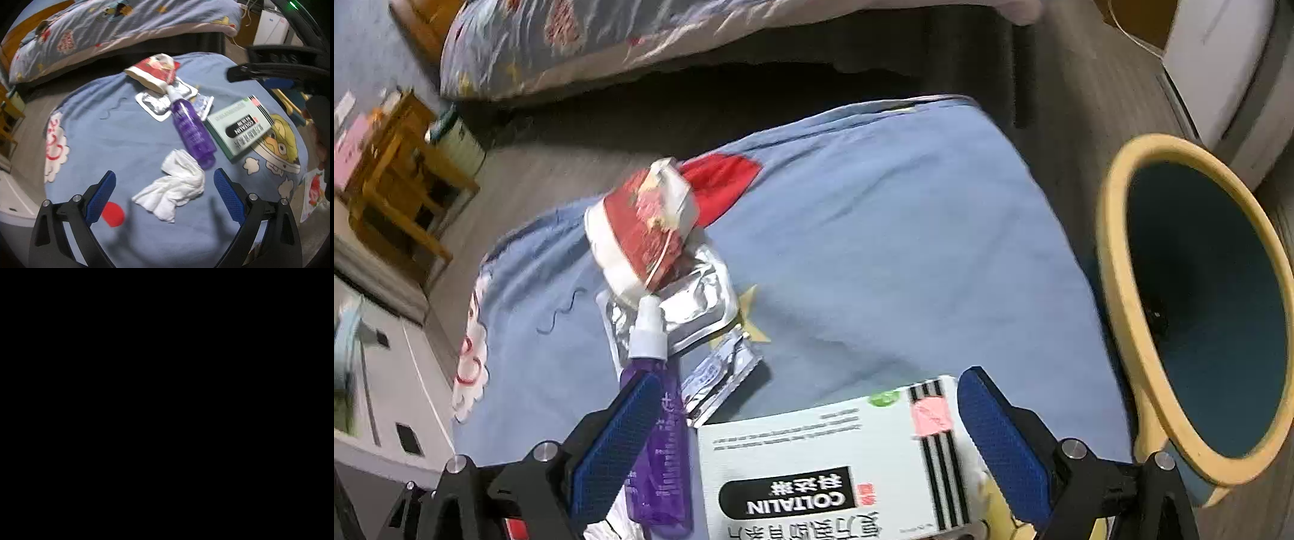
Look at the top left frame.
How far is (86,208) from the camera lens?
0.196 ft

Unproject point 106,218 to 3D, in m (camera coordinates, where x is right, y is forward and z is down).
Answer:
(-0.073, 0.122, 0.103)

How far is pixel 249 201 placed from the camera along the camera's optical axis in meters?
0.061

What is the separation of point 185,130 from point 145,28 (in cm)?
45.1

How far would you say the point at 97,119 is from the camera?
0.653 ft

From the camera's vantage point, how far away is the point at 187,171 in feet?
0.490

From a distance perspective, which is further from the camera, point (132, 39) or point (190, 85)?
point (132, 39)

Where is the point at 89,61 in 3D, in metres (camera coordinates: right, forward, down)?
(-0.409, 0.515, -0.410)

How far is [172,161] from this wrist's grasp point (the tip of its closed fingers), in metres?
0.031

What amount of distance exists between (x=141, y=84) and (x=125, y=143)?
0.120m

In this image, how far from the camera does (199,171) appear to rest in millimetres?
145

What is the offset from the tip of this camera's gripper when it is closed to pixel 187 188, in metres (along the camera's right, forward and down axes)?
(0.026, 0.005, 0.025)

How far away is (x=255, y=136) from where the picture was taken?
160mm

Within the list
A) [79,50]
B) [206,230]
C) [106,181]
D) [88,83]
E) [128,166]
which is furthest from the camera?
[79,50]

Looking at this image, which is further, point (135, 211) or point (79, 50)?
point (79, 50)

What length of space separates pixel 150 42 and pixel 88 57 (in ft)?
1.057

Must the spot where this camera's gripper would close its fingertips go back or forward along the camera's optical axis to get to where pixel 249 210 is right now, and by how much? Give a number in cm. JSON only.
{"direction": "back", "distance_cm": 7.5}

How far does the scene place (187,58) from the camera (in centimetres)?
28.3

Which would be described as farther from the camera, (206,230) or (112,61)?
(112,61)

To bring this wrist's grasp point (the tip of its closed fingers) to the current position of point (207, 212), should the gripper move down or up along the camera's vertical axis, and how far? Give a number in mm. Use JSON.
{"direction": "down", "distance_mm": 59}

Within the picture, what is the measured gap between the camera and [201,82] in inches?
9.52

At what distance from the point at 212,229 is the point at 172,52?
58.6 centimetres

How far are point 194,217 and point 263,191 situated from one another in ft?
0.374

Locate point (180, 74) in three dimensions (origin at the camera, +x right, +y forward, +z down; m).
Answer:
(0.035, 0.253, -0.135)

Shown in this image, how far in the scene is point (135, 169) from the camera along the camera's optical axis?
0.161 metres

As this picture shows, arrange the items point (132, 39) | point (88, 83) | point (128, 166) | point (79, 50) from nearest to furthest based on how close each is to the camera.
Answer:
point (128, 166)
point (88, 83)
point (132, 39)
point (79, 50)

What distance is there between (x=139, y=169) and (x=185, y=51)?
524 millimetres
